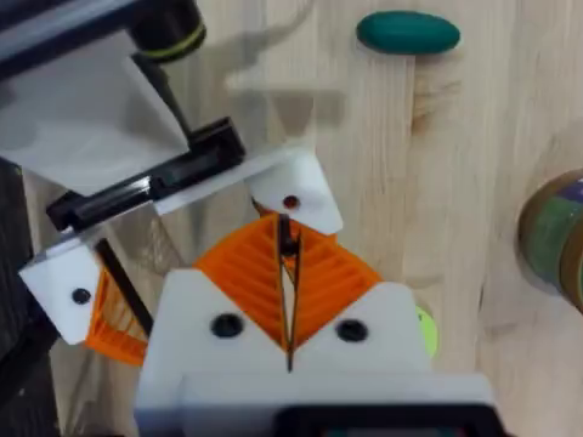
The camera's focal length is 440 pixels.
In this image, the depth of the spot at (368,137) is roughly 0.423 metres.
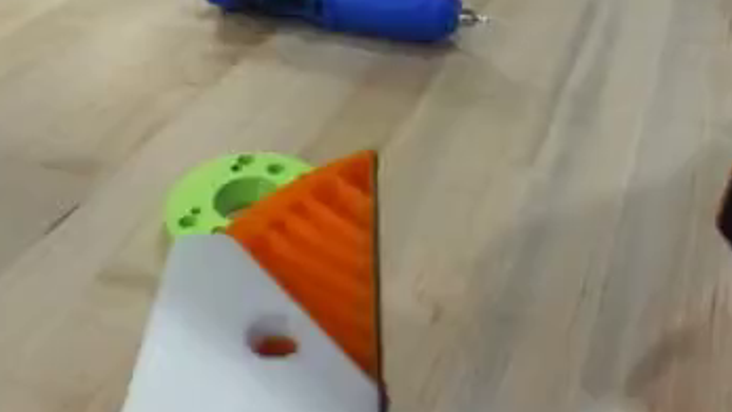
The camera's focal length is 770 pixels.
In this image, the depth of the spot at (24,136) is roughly 0.485 metres.
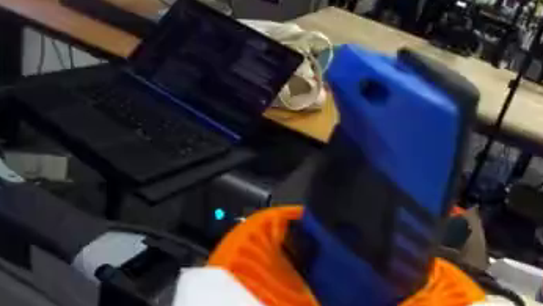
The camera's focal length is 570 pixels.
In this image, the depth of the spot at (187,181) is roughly 0.897 metres.
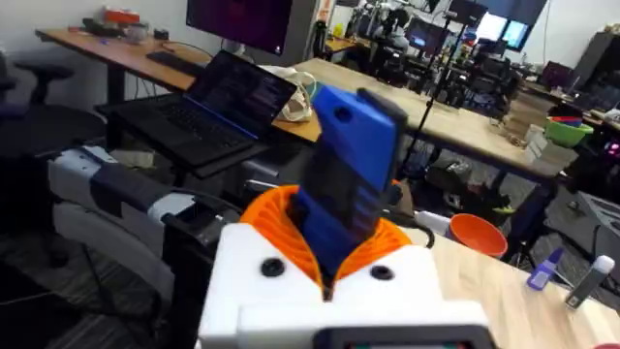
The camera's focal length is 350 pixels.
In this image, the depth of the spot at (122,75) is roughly 2.235 metres.
